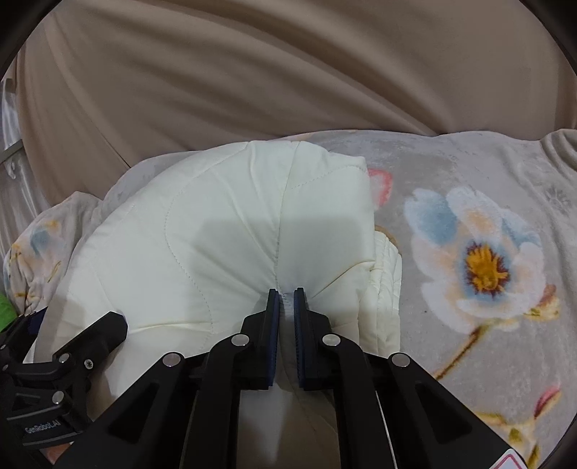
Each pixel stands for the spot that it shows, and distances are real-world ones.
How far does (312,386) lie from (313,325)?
28 millimetres

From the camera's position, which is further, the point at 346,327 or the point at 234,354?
the point at 346,327

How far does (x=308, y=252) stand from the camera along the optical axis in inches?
4.76

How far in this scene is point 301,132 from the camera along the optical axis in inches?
12.87

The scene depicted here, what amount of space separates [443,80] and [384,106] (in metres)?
0.112

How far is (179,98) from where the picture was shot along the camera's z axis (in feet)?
0.896

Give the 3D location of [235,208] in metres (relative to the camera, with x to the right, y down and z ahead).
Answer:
(-0.033, -0.019, 0.127)

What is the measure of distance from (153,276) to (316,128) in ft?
1.024

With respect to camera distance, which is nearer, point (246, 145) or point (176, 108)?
point (246, 145)

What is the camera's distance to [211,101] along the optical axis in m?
0.281

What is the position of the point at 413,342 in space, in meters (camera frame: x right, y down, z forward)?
(0.081, 0.067, 0.120)

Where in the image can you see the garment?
(216, 231)

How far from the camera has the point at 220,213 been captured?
0.125m

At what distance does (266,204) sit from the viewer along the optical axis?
0.131 metres

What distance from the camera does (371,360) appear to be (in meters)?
0.071

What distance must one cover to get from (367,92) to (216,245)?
0.296 metres

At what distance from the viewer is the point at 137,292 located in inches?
4.07

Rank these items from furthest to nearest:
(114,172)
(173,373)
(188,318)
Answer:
(114,172), (188,318), (173,373)
